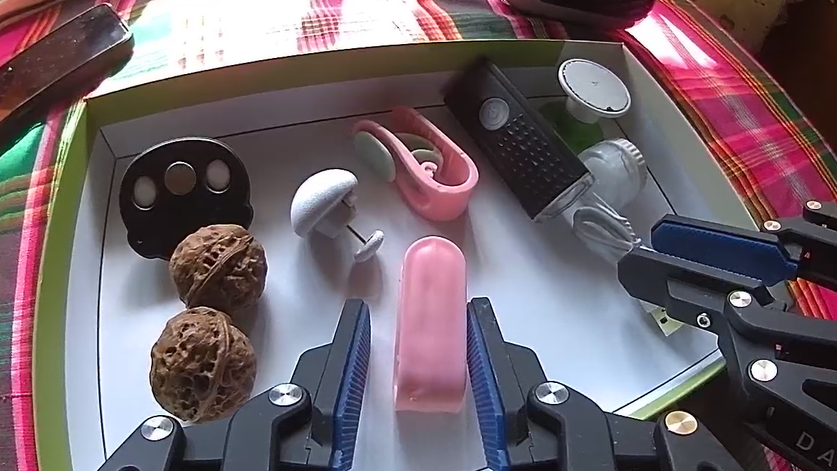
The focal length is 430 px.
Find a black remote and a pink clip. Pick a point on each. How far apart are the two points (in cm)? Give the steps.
Black remote: at (533, 161), depth ≈ 14.9 cm
Pink clip: at (440, 192), depth ≈ 14.1 cm
Difference in the image plane ≈ 3.6 cm
Depth difference = 14.9 - 14.1 = 0.8 cm
Total distance = √(difference in the image plane² + depth difference²) = √(3.6² + 0.8²) = 3.7 cm
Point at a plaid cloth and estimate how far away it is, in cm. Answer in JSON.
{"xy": [230, 9], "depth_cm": 22.2}
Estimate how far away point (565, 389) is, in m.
0.078
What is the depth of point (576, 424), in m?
0.068
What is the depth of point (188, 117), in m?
0.148
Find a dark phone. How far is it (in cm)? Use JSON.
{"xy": [79, 54], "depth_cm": 17.4}
